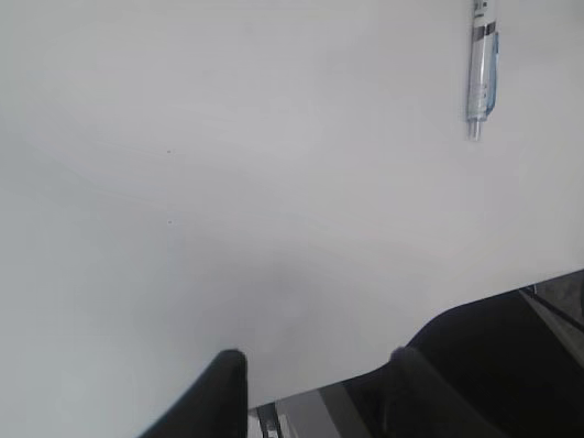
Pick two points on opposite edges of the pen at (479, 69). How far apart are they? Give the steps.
Actual size ≈ 1.5 cm
Opposite edges: (469, 69), (496, 71)
Size in pixels = √((496 − 469)² + (71 − 69)²) = 27 px
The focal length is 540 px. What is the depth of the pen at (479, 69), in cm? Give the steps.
Depth = focal length × actual size ÷ size in pixels = 540 × 1.5 ÷ 27 = 30.0 cm
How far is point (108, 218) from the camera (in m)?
0.287
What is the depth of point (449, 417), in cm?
8.8
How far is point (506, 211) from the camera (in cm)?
32.5
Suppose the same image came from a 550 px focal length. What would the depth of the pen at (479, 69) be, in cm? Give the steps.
Depth = focal length × actual size ÷ size in pixels = 550 × 1.5 ÷ 27 = 30.6 cm
